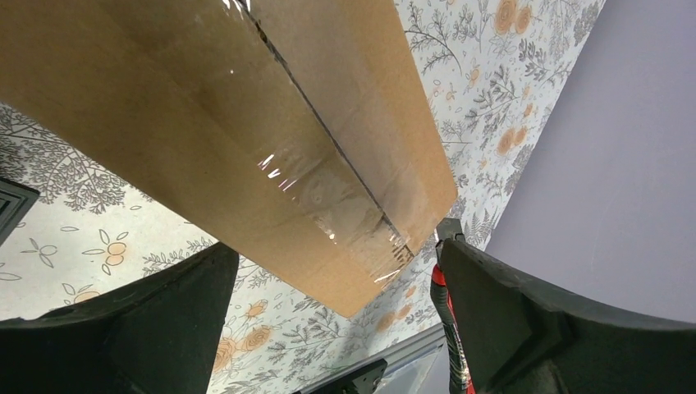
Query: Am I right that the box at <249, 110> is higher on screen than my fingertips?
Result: yes
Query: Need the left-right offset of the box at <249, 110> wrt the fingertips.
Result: 0.026 meters left
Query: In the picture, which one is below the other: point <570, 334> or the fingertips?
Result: point <570, 334>
